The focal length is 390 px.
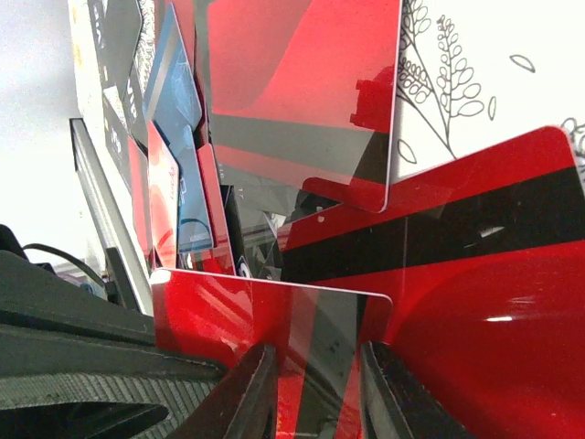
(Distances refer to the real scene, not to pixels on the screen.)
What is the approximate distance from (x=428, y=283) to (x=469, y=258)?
0.45 inches

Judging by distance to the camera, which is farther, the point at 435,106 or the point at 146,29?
the point at 146,29

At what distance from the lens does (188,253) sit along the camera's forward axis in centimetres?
20.7

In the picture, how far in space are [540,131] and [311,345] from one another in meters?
0.069

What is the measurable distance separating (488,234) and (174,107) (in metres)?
0.161

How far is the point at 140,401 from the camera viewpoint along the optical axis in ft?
0.306

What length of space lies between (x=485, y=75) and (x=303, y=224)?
63mm

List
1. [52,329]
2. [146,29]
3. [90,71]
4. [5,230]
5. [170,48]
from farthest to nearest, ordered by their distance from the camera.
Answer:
1. [90,71]
2. [146,29]
3. [170,48]
4. [5,230]
5. [52,329]

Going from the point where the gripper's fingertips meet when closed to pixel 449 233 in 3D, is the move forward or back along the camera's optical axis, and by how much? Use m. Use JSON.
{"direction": "back", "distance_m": 0.021}

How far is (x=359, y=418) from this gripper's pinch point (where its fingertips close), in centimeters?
1.8

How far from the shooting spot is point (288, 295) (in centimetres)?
9.8

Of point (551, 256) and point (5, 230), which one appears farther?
point (5, 230)

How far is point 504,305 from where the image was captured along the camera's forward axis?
0.067 metres

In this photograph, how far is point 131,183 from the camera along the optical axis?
300 millimetres

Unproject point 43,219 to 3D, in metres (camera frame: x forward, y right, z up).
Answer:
(0.600, -0.368, -0.001)

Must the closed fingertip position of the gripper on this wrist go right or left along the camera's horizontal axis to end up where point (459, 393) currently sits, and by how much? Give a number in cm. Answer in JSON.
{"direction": "right", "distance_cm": 2.6}

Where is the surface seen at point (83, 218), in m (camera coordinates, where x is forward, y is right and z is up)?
(0.589, -0.304, 0.002)

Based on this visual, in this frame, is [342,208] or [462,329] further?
[342,208]

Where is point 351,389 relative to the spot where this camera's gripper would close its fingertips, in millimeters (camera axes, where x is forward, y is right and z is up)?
(2, 7, -8)

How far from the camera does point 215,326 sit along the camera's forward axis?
101 millimetres

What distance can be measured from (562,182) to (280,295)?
2.57 inches

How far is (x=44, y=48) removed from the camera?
448 millimetres

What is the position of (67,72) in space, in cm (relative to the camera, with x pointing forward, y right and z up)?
(47.7, -26.5, 17.3)

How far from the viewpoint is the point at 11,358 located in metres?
0.088

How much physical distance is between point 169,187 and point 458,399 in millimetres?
176

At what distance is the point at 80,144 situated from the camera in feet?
1.640

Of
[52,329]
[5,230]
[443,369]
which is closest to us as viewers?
[443,369]
